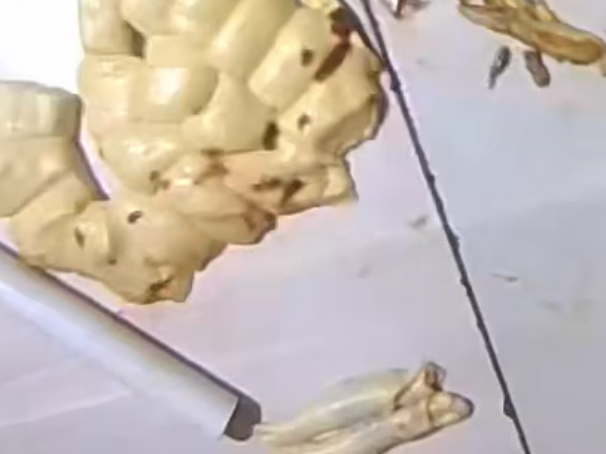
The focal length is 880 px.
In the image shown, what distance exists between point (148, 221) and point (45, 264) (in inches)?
2.63

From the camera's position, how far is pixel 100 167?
1.637 ft

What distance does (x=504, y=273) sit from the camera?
0.472 meters

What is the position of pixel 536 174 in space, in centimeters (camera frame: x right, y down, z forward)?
(12.8, -2.9, 46.7)

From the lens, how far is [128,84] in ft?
1.585

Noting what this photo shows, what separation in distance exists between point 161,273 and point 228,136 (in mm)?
86

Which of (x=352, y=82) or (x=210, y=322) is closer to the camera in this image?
(x=352, y=82)

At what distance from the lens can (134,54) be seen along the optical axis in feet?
1.583

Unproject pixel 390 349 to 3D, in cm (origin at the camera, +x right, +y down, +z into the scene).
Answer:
(5.0, 6.9, 49.4)

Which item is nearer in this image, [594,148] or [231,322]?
[594,148]

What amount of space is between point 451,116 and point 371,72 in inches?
1.96

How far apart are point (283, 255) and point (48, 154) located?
0.139 metres

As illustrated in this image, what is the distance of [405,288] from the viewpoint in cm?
48.5

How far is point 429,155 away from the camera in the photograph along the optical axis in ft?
1.560

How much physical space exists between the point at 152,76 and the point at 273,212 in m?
0.096

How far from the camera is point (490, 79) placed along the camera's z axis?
0.464 meters

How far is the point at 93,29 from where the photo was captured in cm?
47.9

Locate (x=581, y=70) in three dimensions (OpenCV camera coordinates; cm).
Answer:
(14.9, -8.4, 45.4)

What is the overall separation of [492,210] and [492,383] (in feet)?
0.317

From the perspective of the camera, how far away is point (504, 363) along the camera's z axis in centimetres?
47.8
